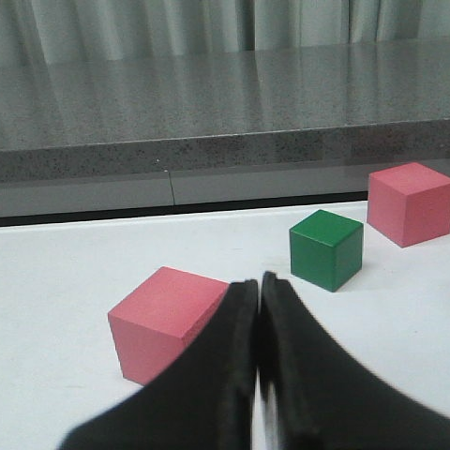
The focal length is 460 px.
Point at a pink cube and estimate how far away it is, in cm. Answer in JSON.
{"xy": [169, 322], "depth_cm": 29.1}
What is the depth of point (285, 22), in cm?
106.4
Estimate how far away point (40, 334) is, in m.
0.38
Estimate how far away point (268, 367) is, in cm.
9.6
